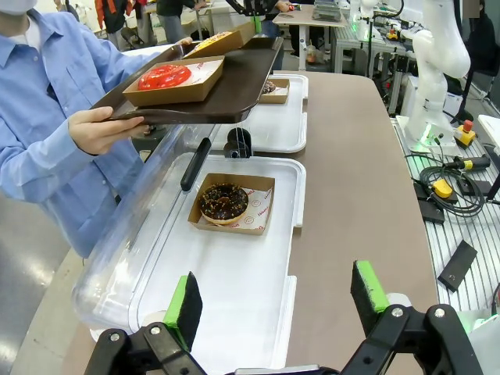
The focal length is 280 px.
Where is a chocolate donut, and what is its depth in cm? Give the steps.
Location: (224, 201)
Endpoints: (199, 203), (248, 203)
Size in pixels = 248 - 199 = 49 px
Actual size ~ 9.5 cm
Depth = focal length * actual size / size in pixels = 280 * 9.5 / 49 = 54.3 cm
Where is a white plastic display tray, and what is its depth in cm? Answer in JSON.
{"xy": [240, 269], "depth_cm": 45.3}
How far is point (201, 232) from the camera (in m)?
0.510
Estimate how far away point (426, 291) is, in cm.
41.6
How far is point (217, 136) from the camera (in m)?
0.763
